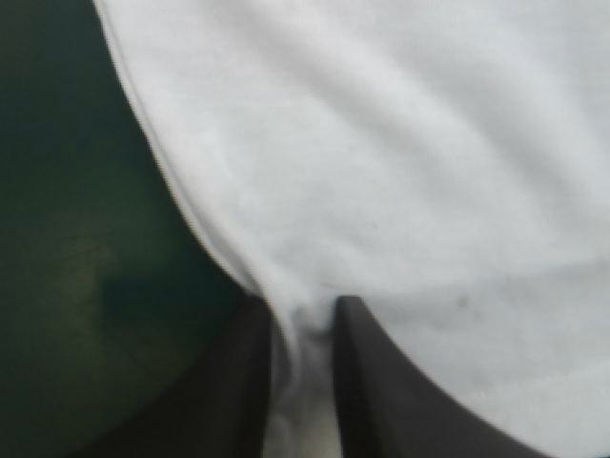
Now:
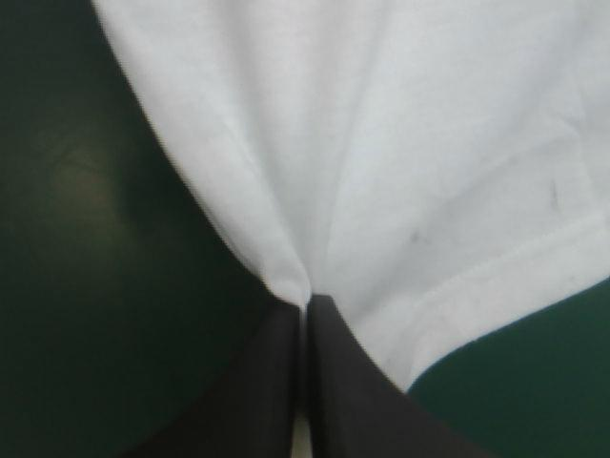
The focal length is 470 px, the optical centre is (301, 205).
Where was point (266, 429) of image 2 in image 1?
on the gripper
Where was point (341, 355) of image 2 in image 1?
on the gripper
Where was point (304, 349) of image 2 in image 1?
on the gripper
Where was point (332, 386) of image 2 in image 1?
on the gripper
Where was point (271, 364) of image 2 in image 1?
on the gripper
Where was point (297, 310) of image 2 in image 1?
on the gripper
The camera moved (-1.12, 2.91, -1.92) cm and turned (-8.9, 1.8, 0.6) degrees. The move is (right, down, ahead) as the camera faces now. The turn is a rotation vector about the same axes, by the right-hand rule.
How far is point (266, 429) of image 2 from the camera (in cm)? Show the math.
Same point in image 1: it moves with the camera, so can't triangulate
Depth ≈ 6.4 cm
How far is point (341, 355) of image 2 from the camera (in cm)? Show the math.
Same point in image 1: it moves with the camera, so can't triangulate
Depth ≈ 8.7 cm
